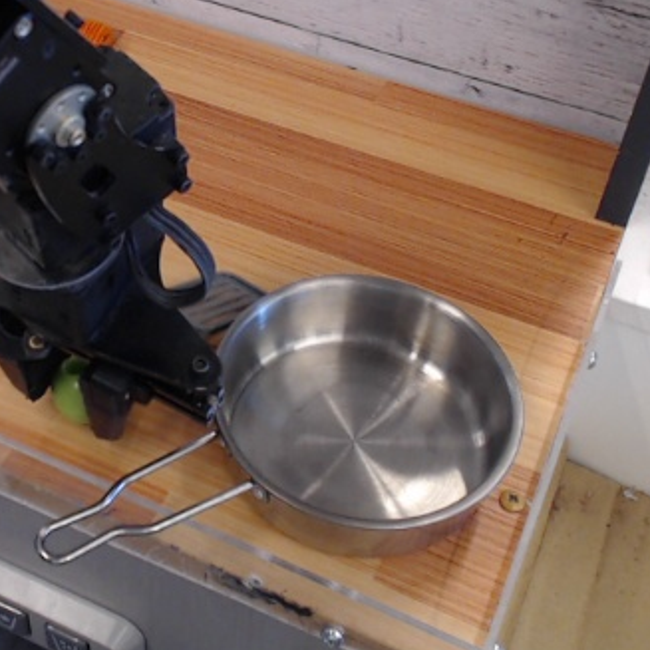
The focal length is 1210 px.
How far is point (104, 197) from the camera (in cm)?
28.4
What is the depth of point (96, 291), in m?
0.333
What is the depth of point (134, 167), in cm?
28.5
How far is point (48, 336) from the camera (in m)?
0.351
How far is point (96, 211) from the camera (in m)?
0.285
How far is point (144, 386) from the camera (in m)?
0.366
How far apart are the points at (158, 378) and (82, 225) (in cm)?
7.8
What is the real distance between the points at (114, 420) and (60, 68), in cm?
16.3
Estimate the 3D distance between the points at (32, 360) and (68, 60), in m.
0.175
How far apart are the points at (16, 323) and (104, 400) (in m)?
0.037
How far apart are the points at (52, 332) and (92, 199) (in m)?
0.083
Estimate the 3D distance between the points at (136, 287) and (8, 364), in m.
0.059
